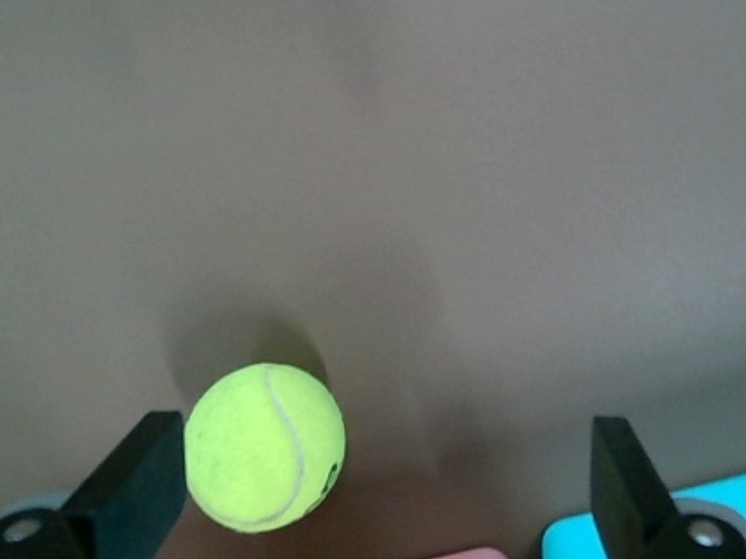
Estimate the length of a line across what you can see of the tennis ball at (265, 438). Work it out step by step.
Actual span ≈ 6.0 cm
Endpoints: (265, 364), (265, 531)
Apparent span = 531 - 364 = 167 px
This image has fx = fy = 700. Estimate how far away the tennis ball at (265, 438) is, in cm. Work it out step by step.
Depth = focal length × actual span / apparent span = 700 × 6.0 / 167 = 25.1 cm
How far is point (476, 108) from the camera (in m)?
0.28
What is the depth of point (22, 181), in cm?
29.5
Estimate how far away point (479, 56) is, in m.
0.28
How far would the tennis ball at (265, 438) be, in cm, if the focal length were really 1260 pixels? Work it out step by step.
Depth = focal length × actual span / apparent span = 1260 × 6.0 / 167 = 45.3 cm
